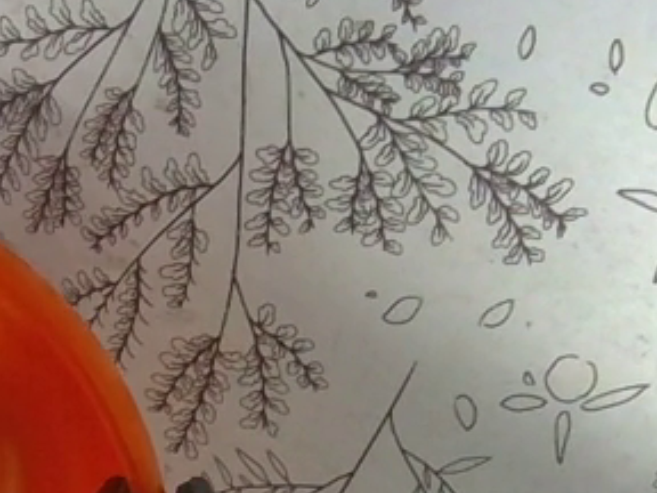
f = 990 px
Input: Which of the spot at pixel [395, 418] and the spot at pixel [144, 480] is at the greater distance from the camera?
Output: the spot at pixel [395, 418]
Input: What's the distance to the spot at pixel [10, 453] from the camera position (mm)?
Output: 158 mm
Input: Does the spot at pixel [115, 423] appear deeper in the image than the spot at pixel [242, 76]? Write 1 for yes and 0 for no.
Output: 0
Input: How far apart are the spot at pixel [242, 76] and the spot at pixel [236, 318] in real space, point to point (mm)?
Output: 42 mm
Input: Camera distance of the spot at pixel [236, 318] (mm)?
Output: 176 mm
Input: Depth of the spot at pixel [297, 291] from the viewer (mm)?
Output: 174 mm
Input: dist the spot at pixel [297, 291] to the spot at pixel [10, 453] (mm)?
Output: 57 mm
